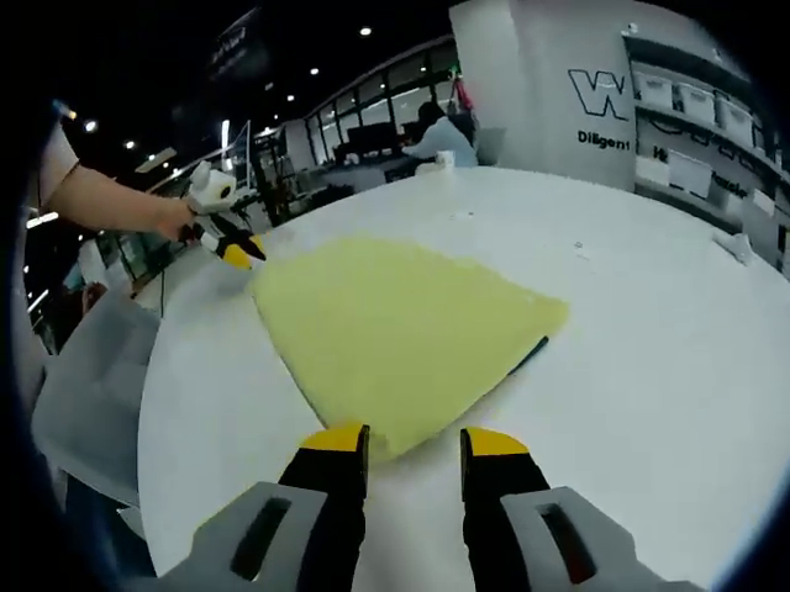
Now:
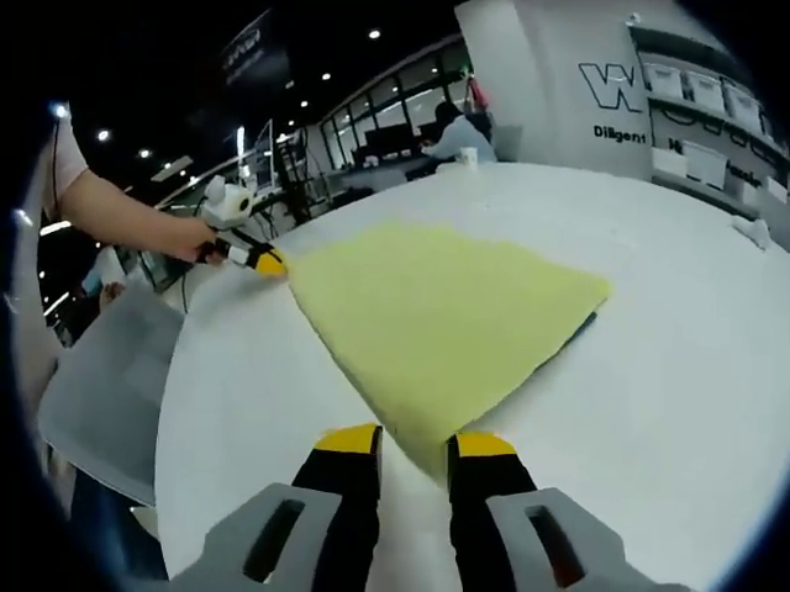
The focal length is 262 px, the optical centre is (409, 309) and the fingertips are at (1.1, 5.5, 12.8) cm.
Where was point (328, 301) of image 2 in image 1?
[290, 315]
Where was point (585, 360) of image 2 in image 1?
[530, 385]
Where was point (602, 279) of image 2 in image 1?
[560, 303]
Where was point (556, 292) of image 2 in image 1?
[505, 316]
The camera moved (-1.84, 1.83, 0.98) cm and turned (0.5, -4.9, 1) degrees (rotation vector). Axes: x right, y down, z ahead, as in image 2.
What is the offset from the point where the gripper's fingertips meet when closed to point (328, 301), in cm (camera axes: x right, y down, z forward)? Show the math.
Same point in image 1: (290, 315)
Lens distortion: small
With the camera's turn undone = (290, 315) rotated by (-0.5, 4.9, -1) degrees = (316, 319)
Parallax in y = 319 - 301 = 18 px
Pixels from centre = 319 - 309 = 10 px
Depth = (focal length * move down - pixels from centre * move ahead) / parallax = (262 * 1.83 - 10 * 0.98) / 18 = (479.46 - 9.8) / 18 = 469.66 / 18 = 26.1 cm
Right of the camera ~ -8.3 cm
Down from the camera ~ -0.8 cm
From the fingertips = (right, down, depth) - fingertips = (-8.3, -0.8, 26.1) - (1.1, 5.5, 12.8) = (-9.4, -6.3, 13.3) cm
Between the fingers? no
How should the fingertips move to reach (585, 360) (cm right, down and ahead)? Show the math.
Same point in image 1: (530, 385)
Lens distortion: significant, but it mostly cancels in the depth
With the camera's turn undone = (530, 385) rotated by (-0.5, 4.9, -1) degrees = (560, 389)
Parallax in y = 389 - 360 = 29 px
Pixels from centre = 389 - 309 = 80 px
Depth = (focal length * move down - pixels from centre * move ahead) / parallax = (262 * 1.83 - 80 * 0.98) / 29 = (479.46 - 78.4) / 29 = 401.06 / 29 = 13.8 cm
Right of the camera ~ 11.3 cm
Down from the camera ~ 3.3 cm
From the fingertips = (right, down, depth) - fingertips = (11.3, 3.3, 13.8) - (1.1, 5.5, 12.8) = (10.2, -2.2, 1.0) cm
Between the fingers? no
